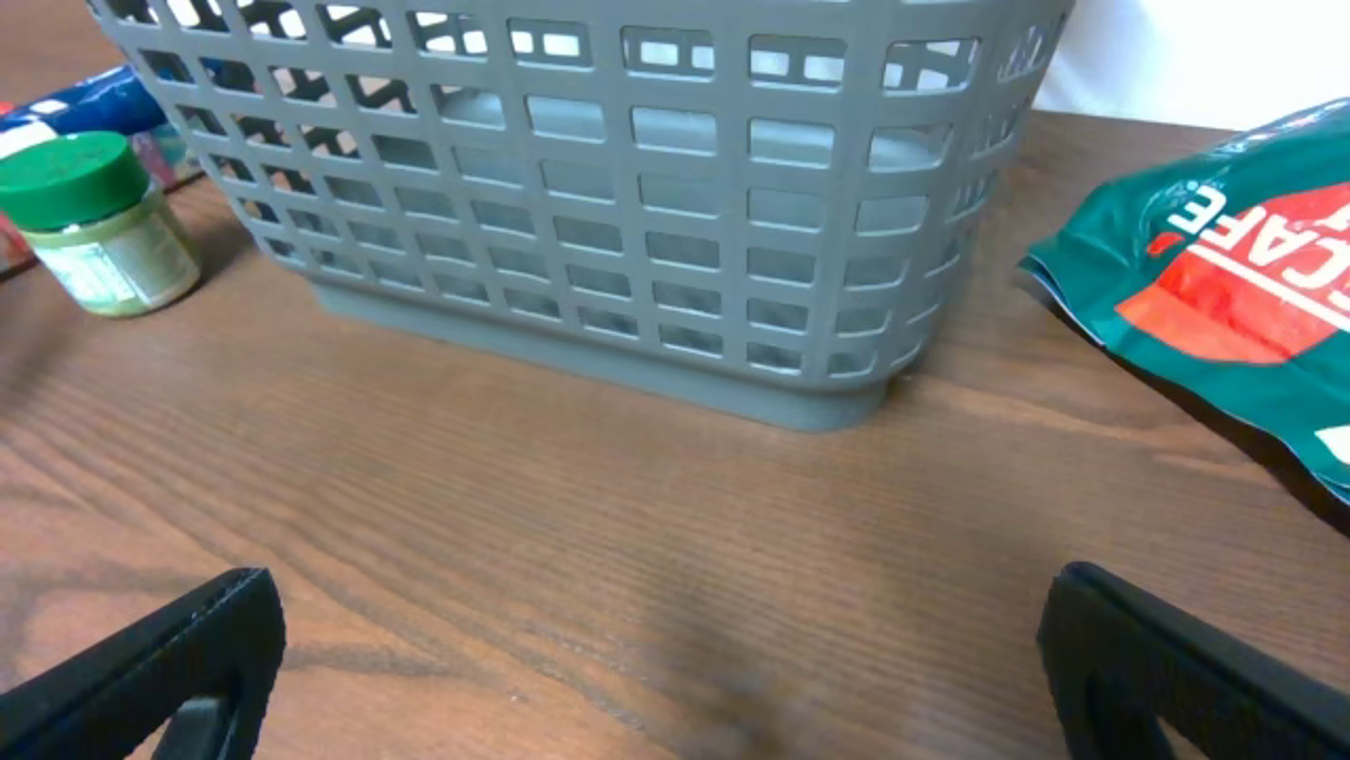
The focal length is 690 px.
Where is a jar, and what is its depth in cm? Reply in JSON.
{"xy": [81, 199], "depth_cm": 33.6}
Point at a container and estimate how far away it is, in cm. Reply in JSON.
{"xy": [494, 148], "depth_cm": 23.2}
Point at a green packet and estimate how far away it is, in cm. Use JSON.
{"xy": [1192, 267], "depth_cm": 30.2}
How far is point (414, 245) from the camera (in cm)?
29.5
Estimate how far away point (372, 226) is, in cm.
30.1
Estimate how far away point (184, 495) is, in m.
0.290
